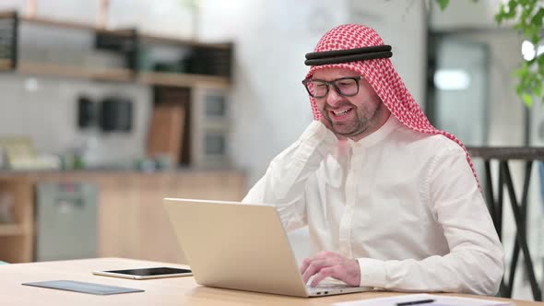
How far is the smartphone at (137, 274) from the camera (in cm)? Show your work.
Edge pixels: (95, 274), (189, 269)
True size across the view ≈ 23.6 cm
Size in pixels = √((189 - 95)² + (274 - 269)²) = 94 px
Focal length ≈ 1420 px
Distance from the camera = focal length · true size / size in pixels = 1420 · 23.6 / 94 = 356.5 cm
